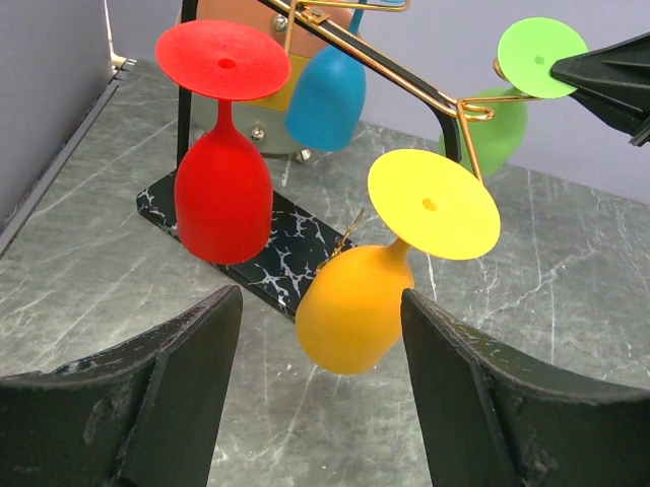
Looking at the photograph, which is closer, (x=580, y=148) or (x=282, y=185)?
(x=282, y=185)

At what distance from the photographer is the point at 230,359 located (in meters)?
0.134

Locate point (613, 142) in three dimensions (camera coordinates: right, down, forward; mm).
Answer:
(567, -203, 769)

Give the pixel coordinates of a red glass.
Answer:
[221,194]

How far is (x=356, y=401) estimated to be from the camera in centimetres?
42.4

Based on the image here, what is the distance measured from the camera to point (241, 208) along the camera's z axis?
0.316 metres

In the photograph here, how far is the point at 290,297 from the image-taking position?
0.455 m

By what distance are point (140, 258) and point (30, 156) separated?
204 millimetres

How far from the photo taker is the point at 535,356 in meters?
0.531

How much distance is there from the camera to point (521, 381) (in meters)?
0.068

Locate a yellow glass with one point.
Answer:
[355,305]

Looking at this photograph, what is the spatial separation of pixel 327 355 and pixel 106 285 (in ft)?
0.864

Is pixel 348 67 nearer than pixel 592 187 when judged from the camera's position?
Yes

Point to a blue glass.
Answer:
[327, 93]

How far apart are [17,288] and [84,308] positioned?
0.220 feet

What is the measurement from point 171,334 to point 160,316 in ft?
1.160

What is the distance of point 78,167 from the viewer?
499 millimetres

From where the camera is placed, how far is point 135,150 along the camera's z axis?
54.3 centimetres

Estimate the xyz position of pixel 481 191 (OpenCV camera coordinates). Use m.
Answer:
(0.089, -0.031, 0.224)

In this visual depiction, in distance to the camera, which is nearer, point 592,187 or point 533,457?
point 533,457
